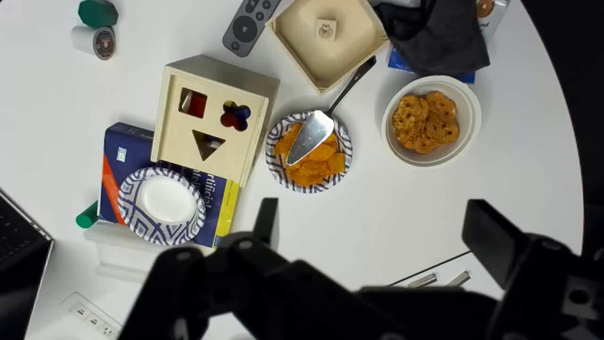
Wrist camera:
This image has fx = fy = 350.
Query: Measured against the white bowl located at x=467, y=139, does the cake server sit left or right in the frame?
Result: left
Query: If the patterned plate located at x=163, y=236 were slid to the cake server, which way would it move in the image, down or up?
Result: up
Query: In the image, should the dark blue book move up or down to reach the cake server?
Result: up
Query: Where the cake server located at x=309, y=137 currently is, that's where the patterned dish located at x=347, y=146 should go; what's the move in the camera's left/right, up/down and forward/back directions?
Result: 6.5 cm to the left, then 1.4 cm up, then 1.2 cm back
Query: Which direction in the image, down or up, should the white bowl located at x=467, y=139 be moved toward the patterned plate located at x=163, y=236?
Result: down
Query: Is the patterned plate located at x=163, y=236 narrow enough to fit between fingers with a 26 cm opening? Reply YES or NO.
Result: YES
